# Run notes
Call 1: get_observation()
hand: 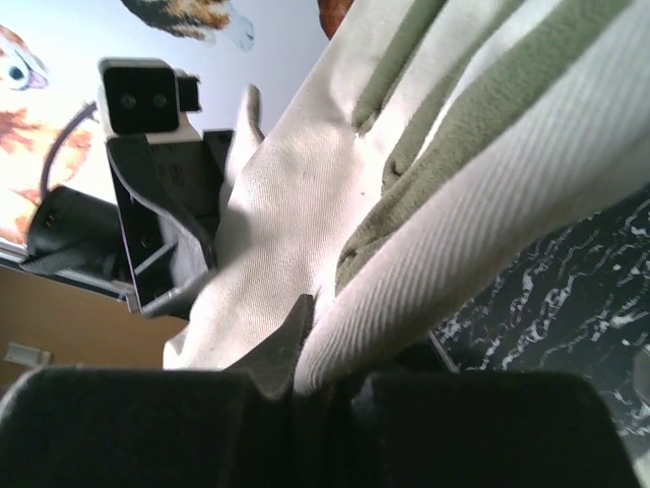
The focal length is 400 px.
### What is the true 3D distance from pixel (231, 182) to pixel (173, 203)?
4.6 cm

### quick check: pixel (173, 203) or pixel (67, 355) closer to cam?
pixel (173, 203)

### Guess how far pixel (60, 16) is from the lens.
63.9 cm

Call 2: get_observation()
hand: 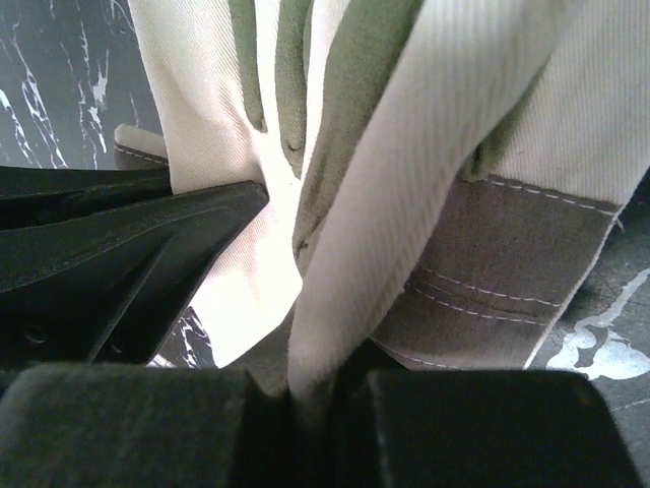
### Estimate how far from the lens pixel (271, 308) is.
16.5 cm

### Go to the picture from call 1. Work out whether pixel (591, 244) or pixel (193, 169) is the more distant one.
pixel (591, 244)

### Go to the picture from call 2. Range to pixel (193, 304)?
17.5 cm

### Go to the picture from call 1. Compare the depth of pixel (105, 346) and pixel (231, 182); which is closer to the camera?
pixel (231, 182)

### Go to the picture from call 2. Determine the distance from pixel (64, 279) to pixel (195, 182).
4.7 cm

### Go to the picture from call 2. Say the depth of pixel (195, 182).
13.0 cm

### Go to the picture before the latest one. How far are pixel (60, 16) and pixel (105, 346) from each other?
79.2 cm

